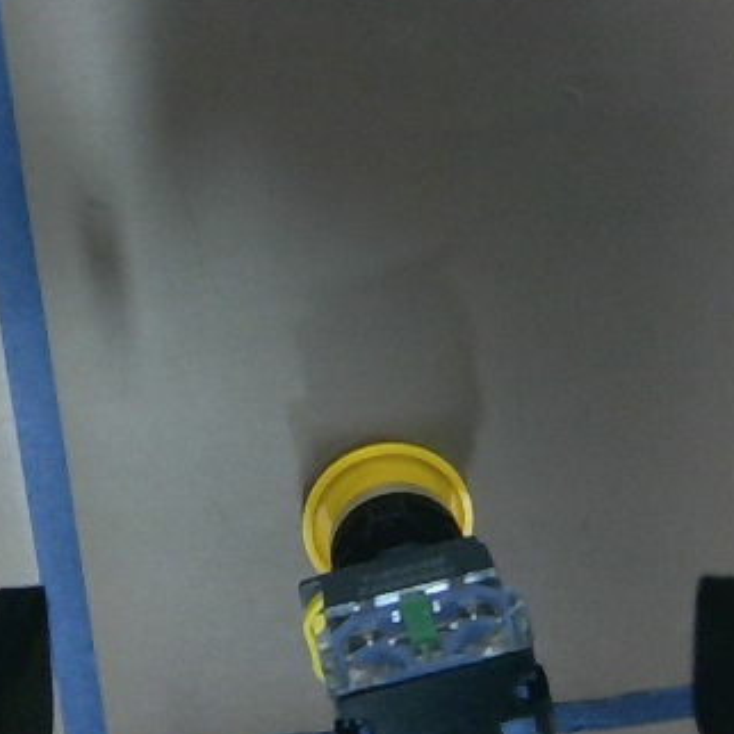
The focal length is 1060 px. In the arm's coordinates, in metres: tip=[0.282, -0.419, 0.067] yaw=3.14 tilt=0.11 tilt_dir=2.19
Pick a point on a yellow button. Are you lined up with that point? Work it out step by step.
Yellow button: at (411, 609)
Spot straight below the gripper: (317, 410)
Gap right in the image ≈ 0.011 m
Gap up in the image ≈ -0.013 m
Image right, in the arm's axes = (cos(yaw), sin(yaw)) = (cos(3.14), sin(3.14)) = (-1.000, 0.002)
Image up, in the arm's axes = (-sin(yaw), cos(yaw)) = (-0.002, -1.000)
Move = gap right × image right + gap up × image up = 0.011 × (-1.000, 0.002) + (-0.013) × (-0.002, -1.000) = (-0.011, 0.013) m
Goal = tip + move = (0.282, -0.419) + (-0.011, 0.013) = (0.271, -0.406) m
Distance to move = √((-0.011)² + 0.013²) = 0.017 m
Lined up (within 0.02 m)? 0.017 < 0.02, so yes
